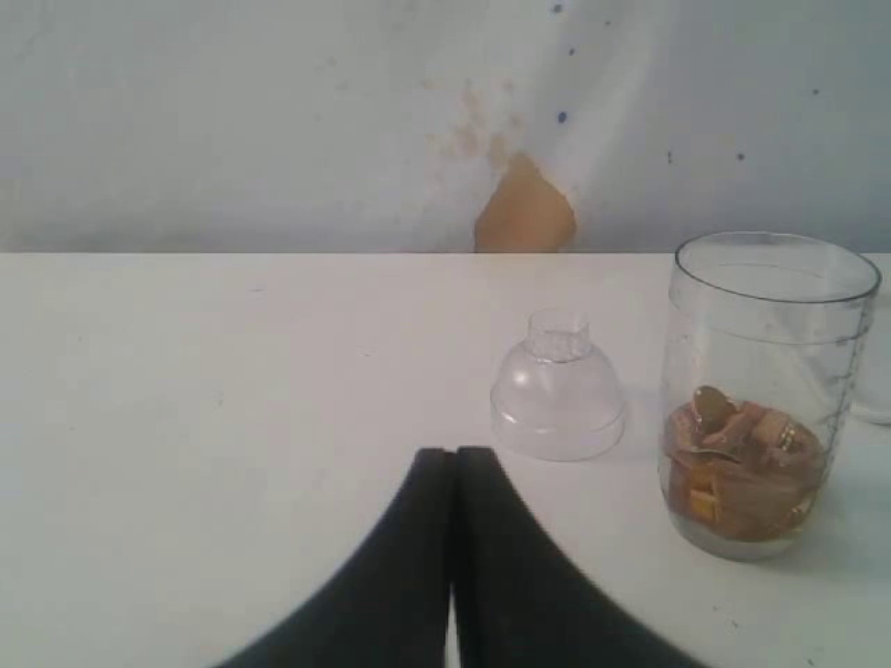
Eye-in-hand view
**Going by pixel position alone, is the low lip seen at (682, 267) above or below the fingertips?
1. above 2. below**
1.

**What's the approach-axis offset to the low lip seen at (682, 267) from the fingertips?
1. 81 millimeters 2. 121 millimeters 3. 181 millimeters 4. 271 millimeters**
3.

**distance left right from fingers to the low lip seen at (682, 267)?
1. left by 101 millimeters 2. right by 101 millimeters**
2.

